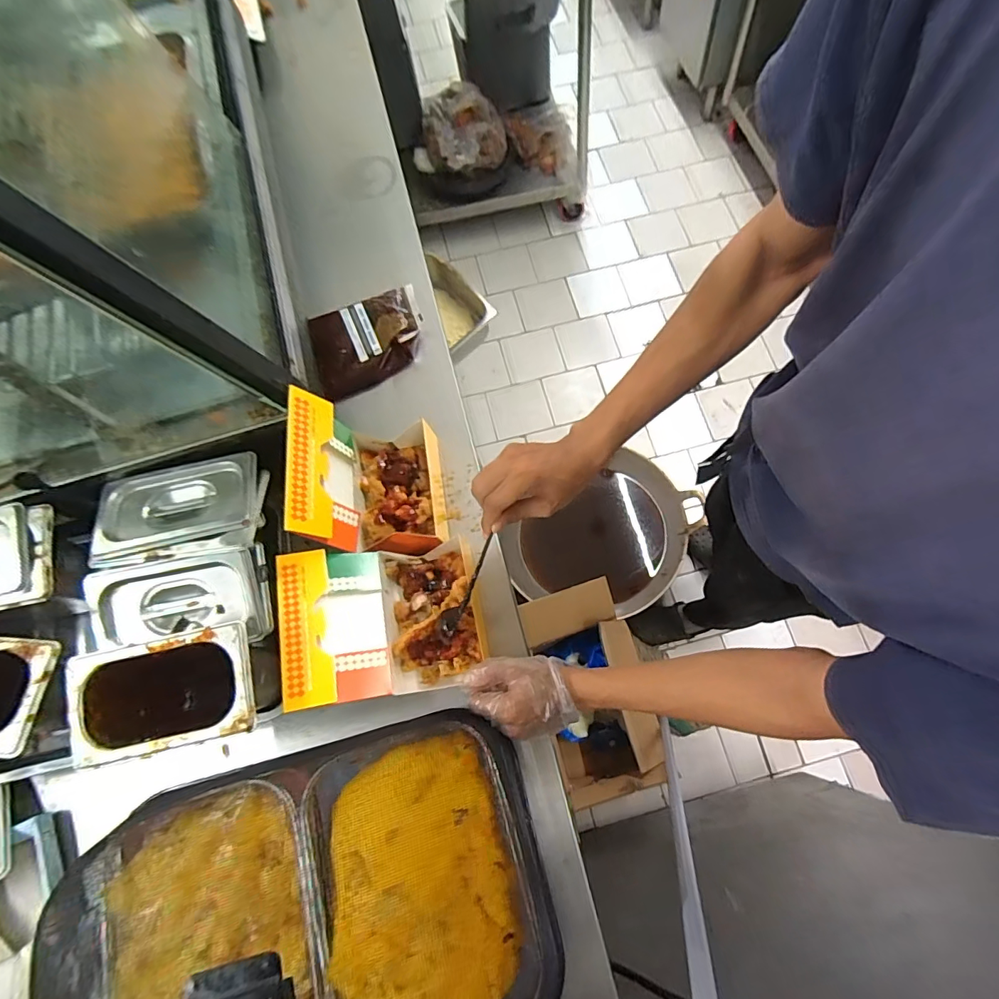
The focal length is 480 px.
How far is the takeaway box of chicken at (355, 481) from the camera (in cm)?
61.3
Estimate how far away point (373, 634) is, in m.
0.534
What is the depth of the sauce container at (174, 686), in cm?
53.6
